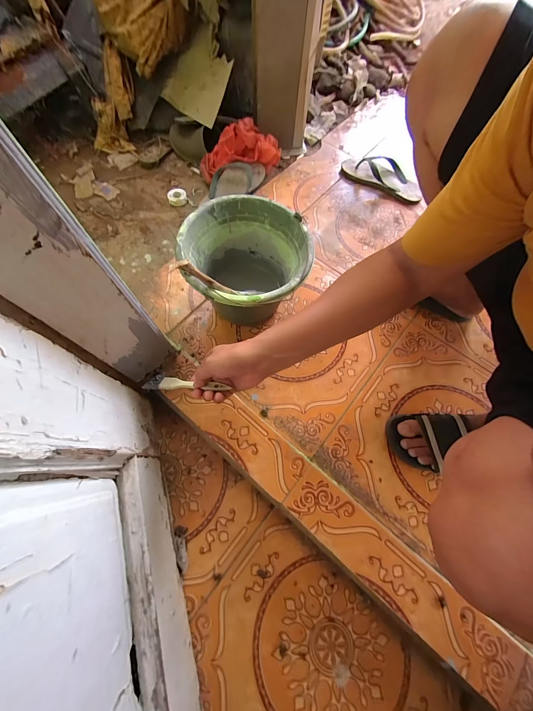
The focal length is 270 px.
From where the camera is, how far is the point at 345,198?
77.0 centimetres

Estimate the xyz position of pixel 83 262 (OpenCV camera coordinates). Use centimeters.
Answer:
(-19.1, -9.7, 28.4)

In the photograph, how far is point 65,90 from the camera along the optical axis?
81.7 centimetres

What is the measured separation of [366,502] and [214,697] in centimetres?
37.4

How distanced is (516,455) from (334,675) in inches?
19.17

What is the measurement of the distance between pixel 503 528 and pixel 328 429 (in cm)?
36.5

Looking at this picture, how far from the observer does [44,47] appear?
0.702 metres

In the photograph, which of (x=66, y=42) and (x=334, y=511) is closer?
(x=334, y=511)

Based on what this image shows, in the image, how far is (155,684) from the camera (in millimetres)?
310

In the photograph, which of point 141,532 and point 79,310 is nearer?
point 79,310

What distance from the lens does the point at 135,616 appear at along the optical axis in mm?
329

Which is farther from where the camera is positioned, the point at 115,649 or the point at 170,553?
the point at 170,553

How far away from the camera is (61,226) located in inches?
9.72

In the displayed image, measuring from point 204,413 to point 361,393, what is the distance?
0.323 meters

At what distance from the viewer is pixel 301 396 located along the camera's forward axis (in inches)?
22.26

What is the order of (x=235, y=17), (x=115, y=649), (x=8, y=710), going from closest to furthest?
1. (x=8, y=710)
2. (x=115, y=649)
3. (x=235, y=17)

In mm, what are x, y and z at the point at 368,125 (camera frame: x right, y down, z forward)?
(346, -780, 921)

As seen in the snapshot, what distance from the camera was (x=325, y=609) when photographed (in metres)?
0.462

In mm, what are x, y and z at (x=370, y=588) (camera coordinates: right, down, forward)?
(162, 363, 424)

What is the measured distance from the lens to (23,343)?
25.3cm

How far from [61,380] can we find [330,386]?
1.482 feet

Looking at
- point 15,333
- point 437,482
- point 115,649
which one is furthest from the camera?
point 437,482

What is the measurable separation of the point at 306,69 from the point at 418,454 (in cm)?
96.0
